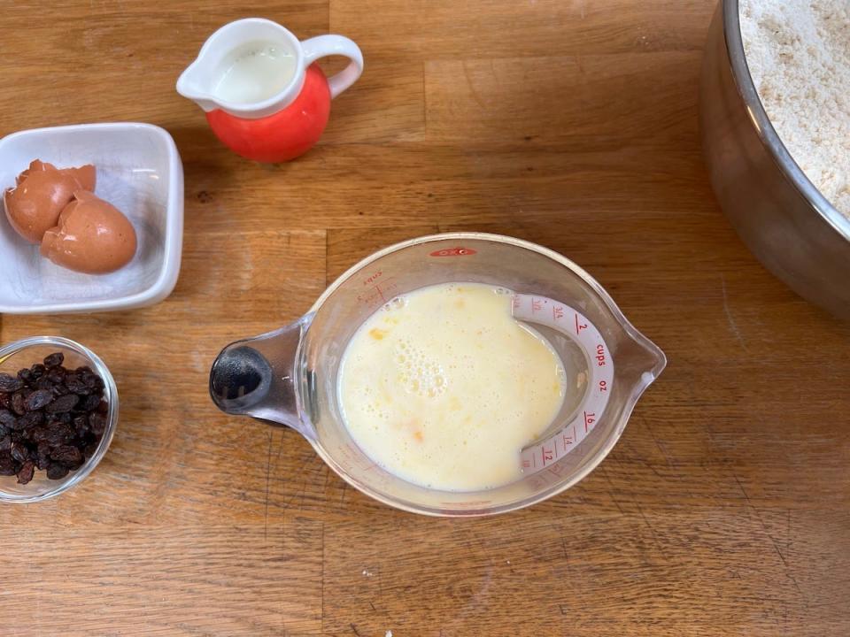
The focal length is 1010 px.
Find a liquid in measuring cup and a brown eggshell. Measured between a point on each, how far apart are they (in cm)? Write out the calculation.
Liquid in measuring cup: pixel (454, 387), depth ≈ 42.4 cm
Brown eggshell: pixel (90, 236), depth ≈ 45.5 cm
Offset in the image plane ≈ 17.5 cm
Depth offset = 45.5 - 42.4 = 3.1 cm
Distance = √(offset in the image plane² + depth offset²) = √(17.5² + 3.1²) = 17.8 cm
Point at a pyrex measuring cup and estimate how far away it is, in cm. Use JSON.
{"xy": [426, 261], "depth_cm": 42.8}
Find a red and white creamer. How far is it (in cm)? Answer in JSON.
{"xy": [267, 87], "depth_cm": 45.9}
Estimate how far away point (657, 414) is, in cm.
44.9
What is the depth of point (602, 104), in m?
0.48
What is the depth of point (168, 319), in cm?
47.2
